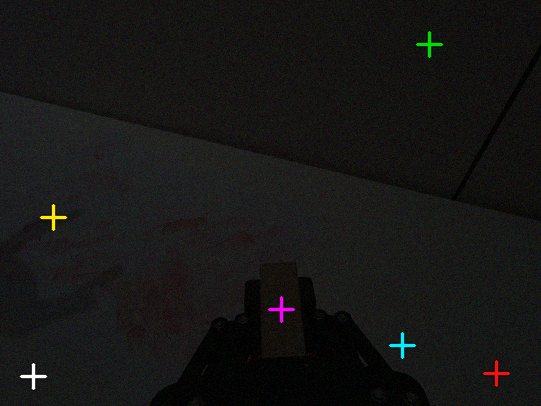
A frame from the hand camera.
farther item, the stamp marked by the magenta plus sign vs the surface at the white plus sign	the surface at the white plus sign
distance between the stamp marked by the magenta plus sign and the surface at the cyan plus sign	15.5 cm
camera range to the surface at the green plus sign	29.5 cm
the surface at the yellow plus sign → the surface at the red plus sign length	40.1 cm
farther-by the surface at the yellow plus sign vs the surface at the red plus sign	8.4 cm
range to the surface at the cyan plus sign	24.9 cm
